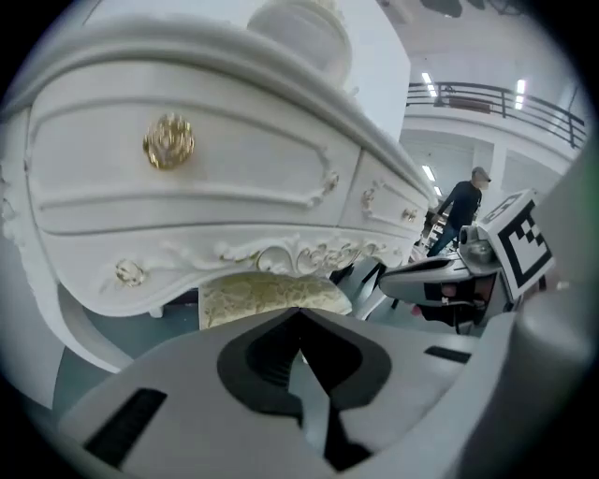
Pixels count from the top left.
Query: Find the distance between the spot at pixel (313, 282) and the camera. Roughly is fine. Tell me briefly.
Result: Roughly 365 mm.
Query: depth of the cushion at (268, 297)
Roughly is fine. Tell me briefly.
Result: Around 290 mm.
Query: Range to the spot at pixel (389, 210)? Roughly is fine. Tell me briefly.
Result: 261 mm.
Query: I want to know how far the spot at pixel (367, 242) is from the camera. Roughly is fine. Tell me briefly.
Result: 267 mm.
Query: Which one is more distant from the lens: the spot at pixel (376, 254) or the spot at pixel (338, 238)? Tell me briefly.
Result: I'd go with the spot at pixel (376, 254).
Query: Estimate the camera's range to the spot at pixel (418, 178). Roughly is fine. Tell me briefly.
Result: It's roughly 242 mm from the lens.
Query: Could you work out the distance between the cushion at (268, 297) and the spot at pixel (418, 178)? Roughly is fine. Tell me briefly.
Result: My estimate is 427 mm.
